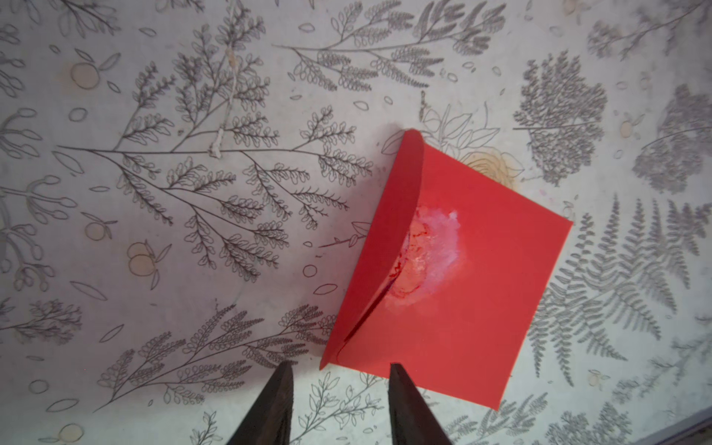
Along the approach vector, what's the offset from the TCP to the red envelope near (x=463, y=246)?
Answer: approximately 1.8 in
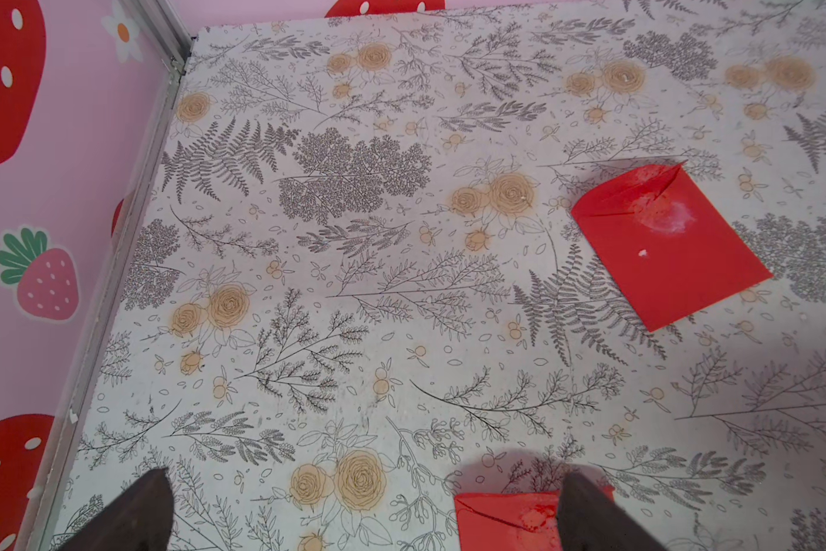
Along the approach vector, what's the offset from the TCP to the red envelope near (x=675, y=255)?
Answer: approximately 8.6 in
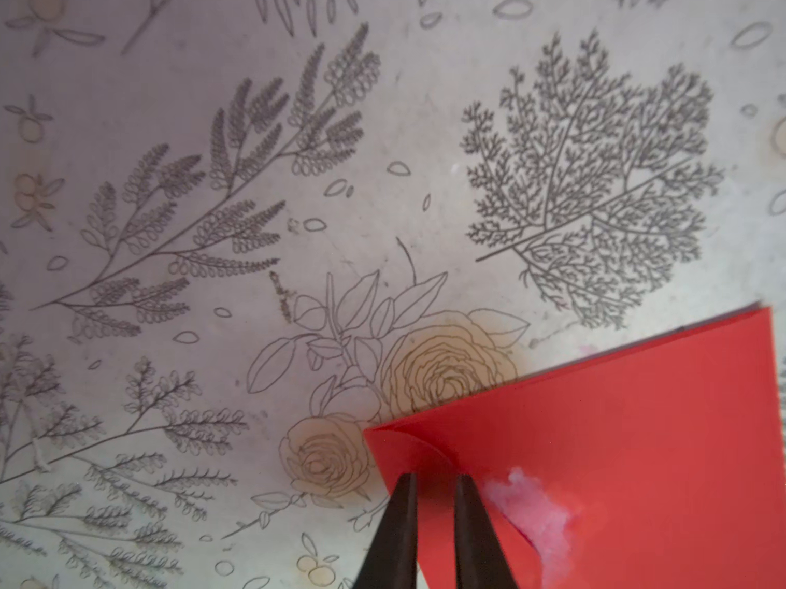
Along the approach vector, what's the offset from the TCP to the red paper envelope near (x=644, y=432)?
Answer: approximately 0.2 in
